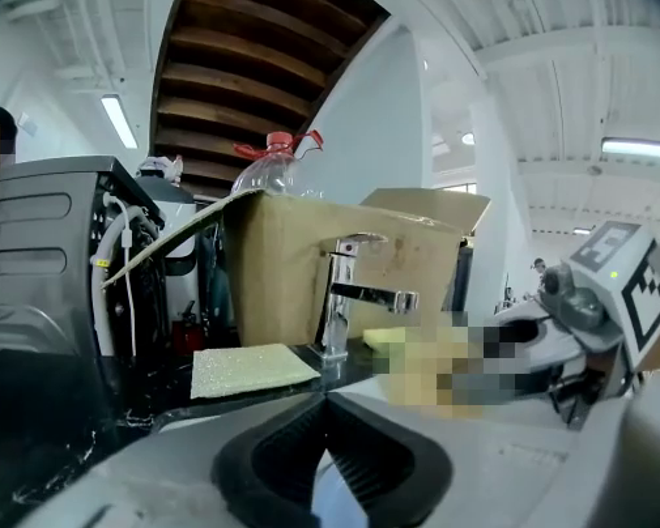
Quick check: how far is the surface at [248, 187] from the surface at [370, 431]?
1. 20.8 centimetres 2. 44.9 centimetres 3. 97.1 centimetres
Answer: 2. 44.9 centimetres
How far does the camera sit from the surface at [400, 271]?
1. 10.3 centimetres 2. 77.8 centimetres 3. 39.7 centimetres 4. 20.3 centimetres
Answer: 3. 39.7 centimetres
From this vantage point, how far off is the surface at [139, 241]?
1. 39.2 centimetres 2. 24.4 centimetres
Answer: 1. 39.2 centimetres
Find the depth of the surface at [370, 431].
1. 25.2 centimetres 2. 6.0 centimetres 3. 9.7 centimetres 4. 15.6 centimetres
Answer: 2. 6.0 centimetres
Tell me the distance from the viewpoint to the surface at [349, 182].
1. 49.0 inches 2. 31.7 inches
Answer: 1. 49.0 inches
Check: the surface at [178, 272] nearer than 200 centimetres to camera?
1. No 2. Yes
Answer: 2. Yes
